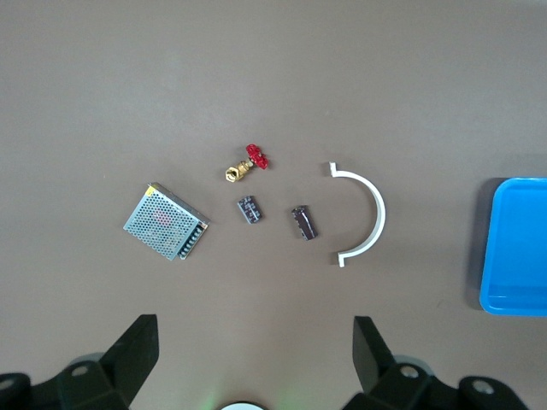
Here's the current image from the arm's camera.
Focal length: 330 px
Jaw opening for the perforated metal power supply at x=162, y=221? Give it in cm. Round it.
approximately 12 cm
